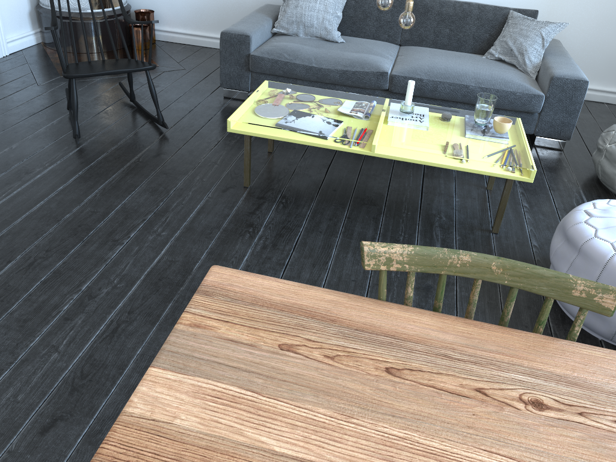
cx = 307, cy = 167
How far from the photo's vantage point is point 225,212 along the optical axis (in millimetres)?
2523

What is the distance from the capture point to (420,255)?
3.30 feet

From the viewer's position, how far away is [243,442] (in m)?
0.75

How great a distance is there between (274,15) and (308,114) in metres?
8.06

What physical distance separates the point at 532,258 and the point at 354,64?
5.67ft

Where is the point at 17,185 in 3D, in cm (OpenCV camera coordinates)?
(-143, 9, 260)

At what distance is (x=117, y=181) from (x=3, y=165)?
0.63 metres

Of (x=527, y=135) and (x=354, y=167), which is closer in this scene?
(x=354, y=167)

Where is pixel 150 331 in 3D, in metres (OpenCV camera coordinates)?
(-0.55, 0.57, 1.84)

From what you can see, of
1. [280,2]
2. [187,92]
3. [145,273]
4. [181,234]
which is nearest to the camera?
[145,273]

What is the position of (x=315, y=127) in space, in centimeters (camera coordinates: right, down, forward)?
(17, -92, 1194)

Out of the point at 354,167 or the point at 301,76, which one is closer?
the point at 354,167

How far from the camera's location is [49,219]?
238 centimetres

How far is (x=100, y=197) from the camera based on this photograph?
256 cm

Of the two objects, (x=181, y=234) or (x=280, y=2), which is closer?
(x=181, y=234)

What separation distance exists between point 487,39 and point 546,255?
78.9 inches

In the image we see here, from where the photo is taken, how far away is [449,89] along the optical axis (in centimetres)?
336

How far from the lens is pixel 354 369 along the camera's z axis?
2.87ft

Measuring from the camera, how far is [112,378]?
1.66m

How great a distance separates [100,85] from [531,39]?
304cm

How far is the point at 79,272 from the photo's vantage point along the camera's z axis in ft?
6.84

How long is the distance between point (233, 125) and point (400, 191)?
95 centimetres

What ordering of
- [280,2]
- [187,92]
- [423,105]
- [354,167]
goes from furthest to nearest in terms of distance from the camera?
[423,105]
[280,2]
[187,92]
[354,167]
